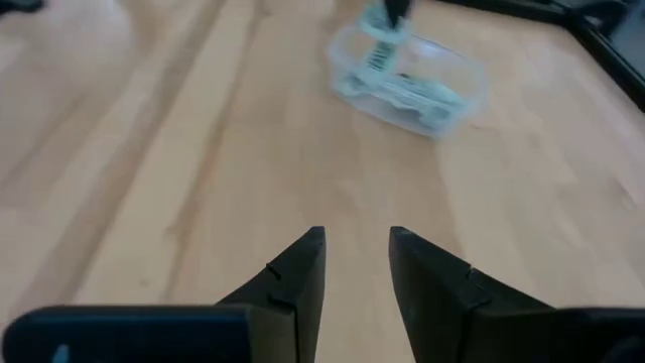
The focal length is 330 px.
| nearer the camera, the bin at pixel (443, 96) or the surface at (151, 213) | the surface at (151, 213) |
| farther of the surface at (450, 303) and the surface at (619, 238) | the surface at (619, 238) |
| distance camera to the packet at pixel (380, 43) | 30.3 cm |
